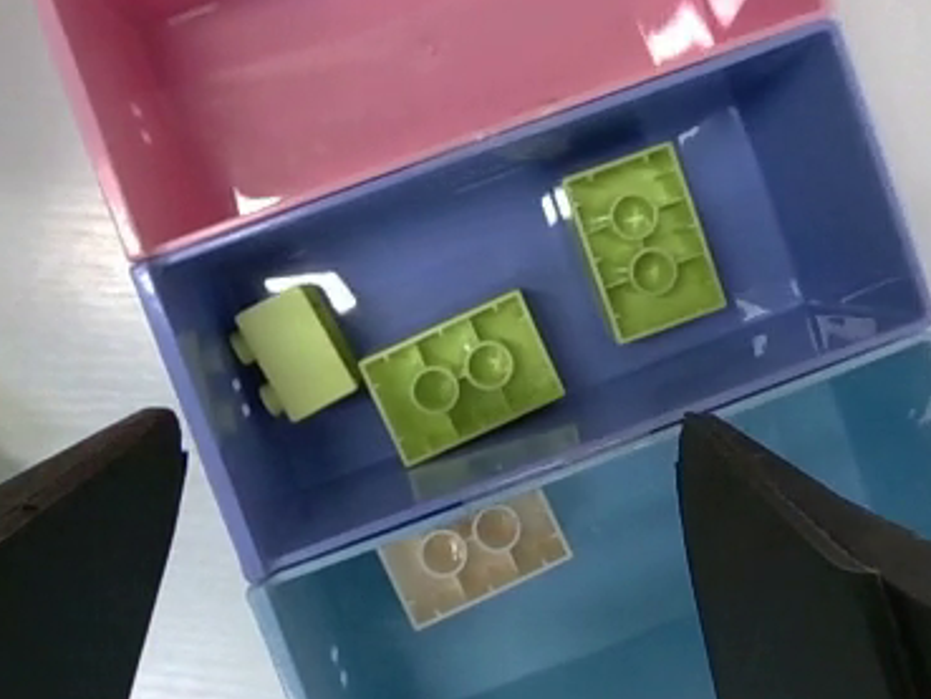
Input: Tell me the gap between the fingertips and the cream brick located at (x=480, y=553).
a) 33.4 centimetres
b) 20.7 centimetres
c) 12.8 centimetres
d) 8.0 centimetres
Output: c
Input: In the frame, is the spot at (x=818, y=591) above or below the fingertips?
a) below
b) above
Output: a
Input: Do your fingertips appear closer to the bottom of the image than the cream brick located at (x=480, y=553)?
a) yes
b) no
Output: b
